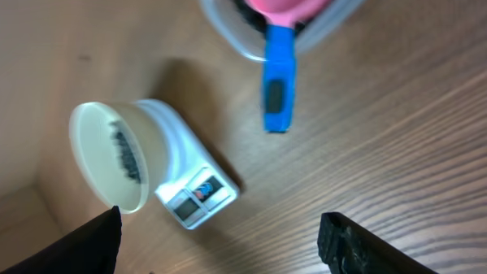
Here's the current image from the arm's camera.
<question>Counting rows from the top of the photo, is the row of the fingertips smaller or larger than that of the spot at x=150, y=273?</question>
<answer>smaller</answer>
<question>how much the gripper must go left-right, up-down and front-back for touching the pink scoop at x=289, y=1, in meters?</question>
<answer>0.050 to the right, 0.076 up, 0.157 forward</answer>
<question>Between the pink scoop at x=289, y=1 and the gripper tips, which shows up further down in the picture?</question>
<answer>the gripper tips</answer>
